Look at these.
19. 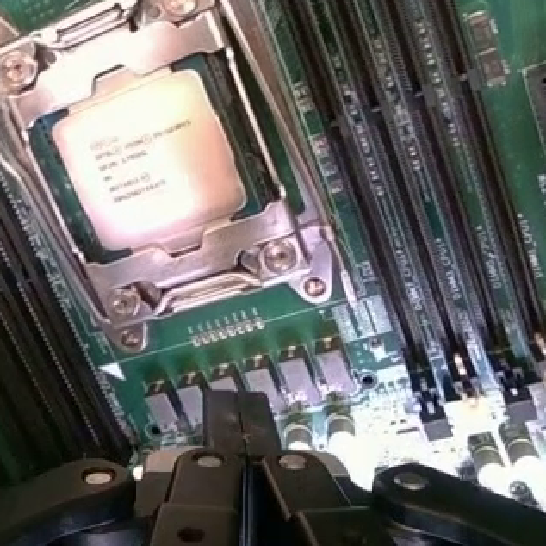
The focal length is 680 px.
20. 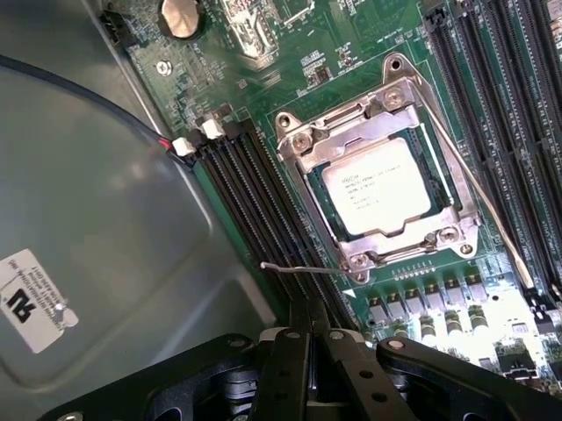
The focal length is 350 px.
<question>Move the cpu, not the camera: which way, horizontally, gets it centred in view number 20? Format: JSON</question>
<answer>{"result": "left"}</answer>
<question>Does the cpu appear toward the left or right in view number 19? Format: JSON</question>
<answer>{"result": "left"}</answer>
